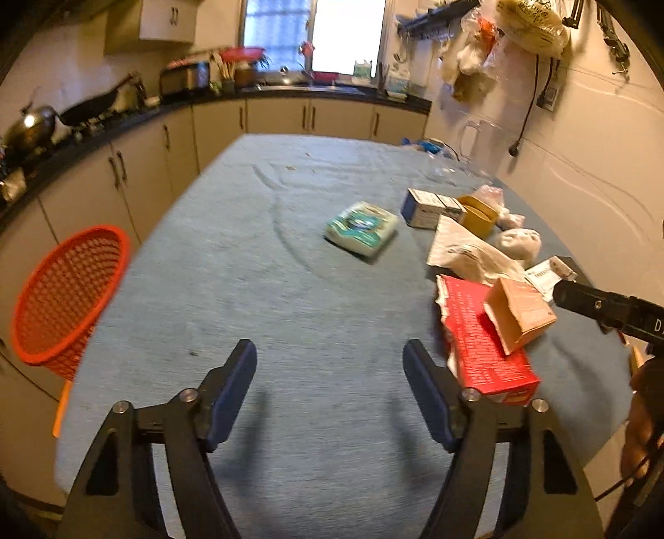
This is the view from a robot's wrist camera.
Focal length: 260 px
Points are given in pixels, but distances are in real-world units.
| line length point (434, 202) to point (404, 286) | 13 centimetres |
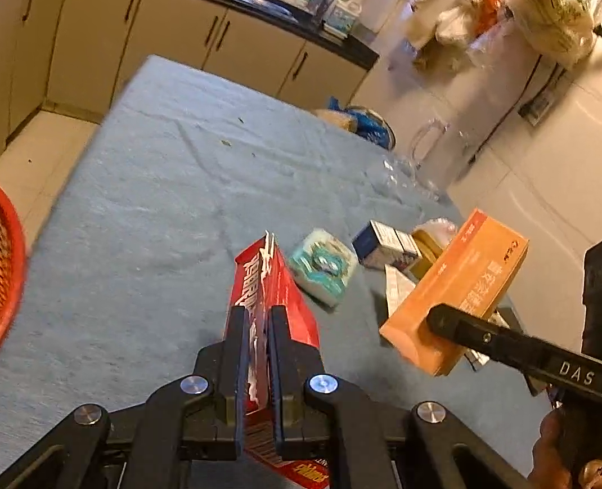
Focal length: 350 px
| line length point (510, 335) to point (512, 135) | 82 centimetres |
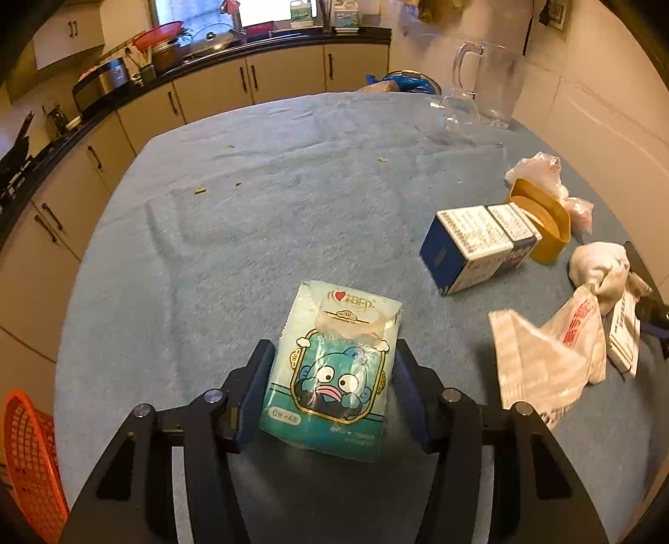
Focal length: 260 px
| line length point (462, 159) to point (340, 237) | 18 centimetres |
